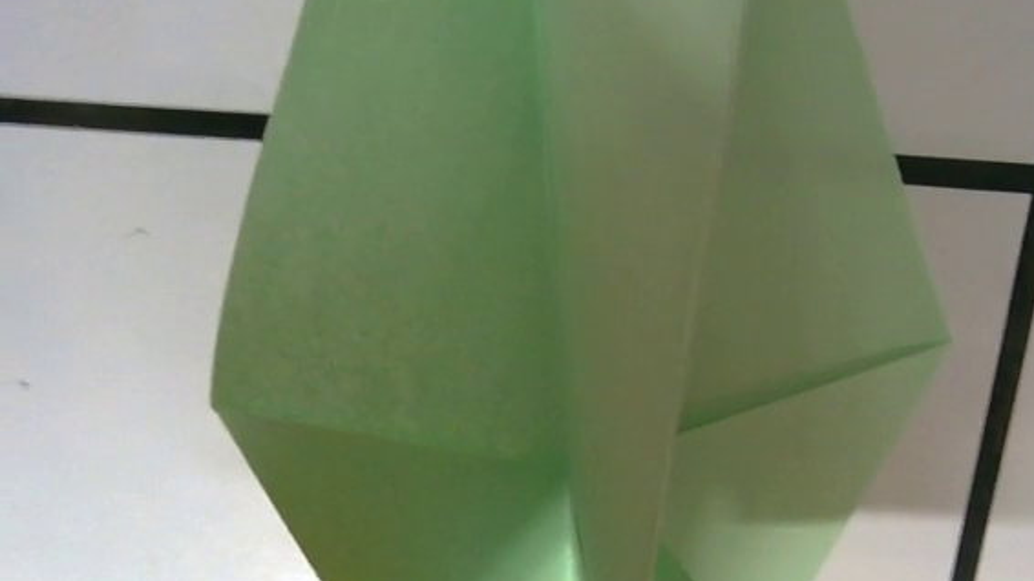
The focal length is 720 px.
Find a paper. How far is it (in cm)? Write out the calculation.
Position in the image: (505, 351)
Endpoints: (214, 387), (919, 387)
Size in pixels = 919 - 214 = 705 px
Physical size ≈ 10.8 cm
Depth = focal length * physical size / size in pixels = 720 * 10.8 / 705 = 11.0 cm
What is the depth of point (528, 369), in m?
0.107
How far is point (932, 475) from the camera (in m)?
0.111
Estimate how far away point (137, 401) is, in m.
0.117
